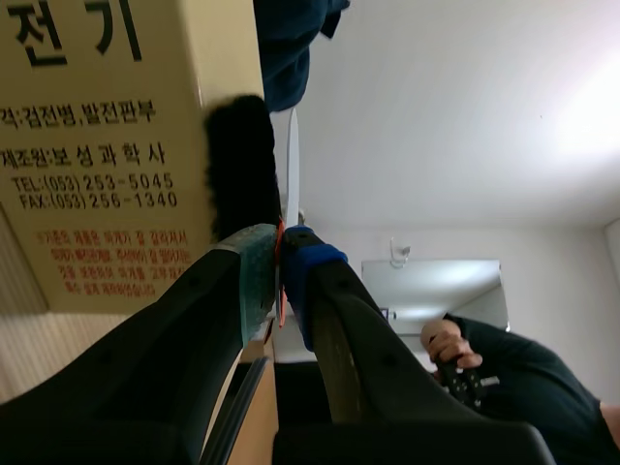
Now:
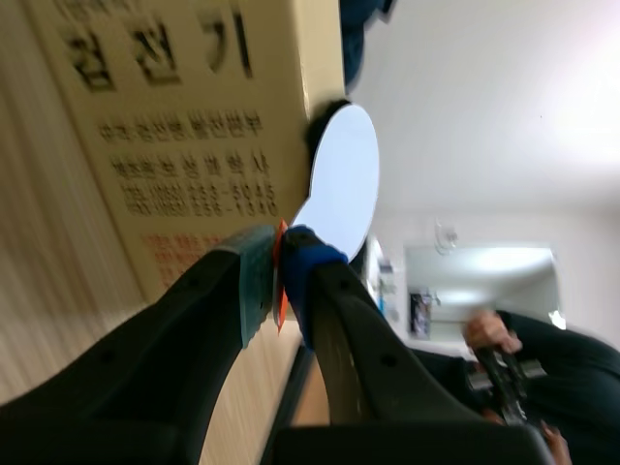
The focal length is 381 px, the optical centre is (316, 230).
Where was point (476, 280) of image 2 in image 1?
[428, 294]
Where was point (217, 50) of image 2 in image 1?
[102, 30]
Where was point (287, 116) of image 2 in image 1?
[179, 101]
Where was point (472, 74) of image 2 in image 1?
[418, 94]
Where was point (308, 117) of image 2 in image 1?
[203, 102]
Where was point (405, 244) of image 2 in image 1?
[361, 259]
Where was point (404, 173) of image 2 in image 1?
[357, 189]
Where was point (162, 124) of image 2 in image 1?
[50, 108]
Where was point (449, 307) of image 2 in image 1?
[405, 321]
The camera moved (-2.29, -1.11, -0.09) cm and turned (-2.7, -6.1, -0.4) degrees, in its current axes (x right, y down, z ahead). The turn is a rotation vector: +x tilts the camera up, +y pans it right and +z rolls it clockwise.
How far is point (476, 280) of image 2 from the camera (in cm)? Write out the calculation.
In image 1: (428, 294)
Lens distortion: small
Corrected for the turn = (428, 294) rotated by (2.7, 6.1, 0.4) degrees = (472, 279)
Disparity in x = 472 - 476 = -4 px, too small to triangulate
Estimated depth: about 256.2 cm
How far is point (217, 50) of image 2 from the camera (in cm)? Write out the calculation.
In image 1: (102, 30)
Lens distortion: small
Corrected for the turn = (102, 30) rotated by (2.7, 6.1, 0.4) degrees = (149, 16)
Disparity in x = 149 - 217 = -68 px
Pixels from centre = 149 - 316 = -167 px
Depth = (focal length * move right - pixels from centre * move ahead) / disparity = (381 * (-2.29) - (-167) * (-0.09)) / (-68) = (-872.49 - 15.03) / (-68) = -887.52 / (-68) = 13.1 cm
